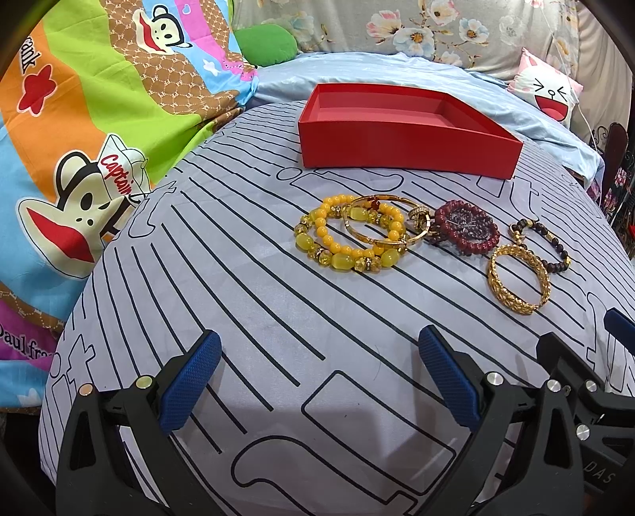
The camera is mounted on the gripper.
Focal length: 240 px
Need to know the nearer one: the spot at pixel column 339, row 220 or the spot at pixel column 243, row 315.
The spot at pixel column 243, row 315
Need to know the nearer one: the spot at pixel column 406, row 83 or the spot at pixel column 150, row 200.
The spot at pixel column 150, row 200
Need to know the nearer one: the spot at pixel column 136, row 324 or the spot at pixel column 293, row 145.
The spot at pixel column 136, row 324
Estimate depth: the spot at pixel column 520, row 337.
10.6 cm
Please give distance of the spot at pixel column 293, row 145 from the spot at pixel column 406, row 83.
39.3 cm
